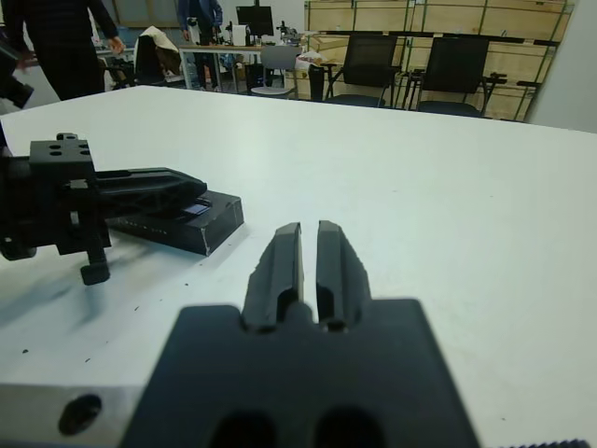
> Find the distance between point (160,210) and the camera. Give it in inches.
Maybe 8.5 in.
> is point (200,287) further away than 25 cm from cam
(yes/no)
No
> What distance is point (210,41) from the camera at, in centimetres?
About 353.0 cm from the camera.
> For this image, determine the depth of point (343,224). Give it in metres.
It's roughly 0.258 m from the lens.
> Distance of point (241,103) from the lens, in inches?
Looks like 26.4 in.
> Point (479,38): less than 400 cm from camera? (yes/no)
Yes
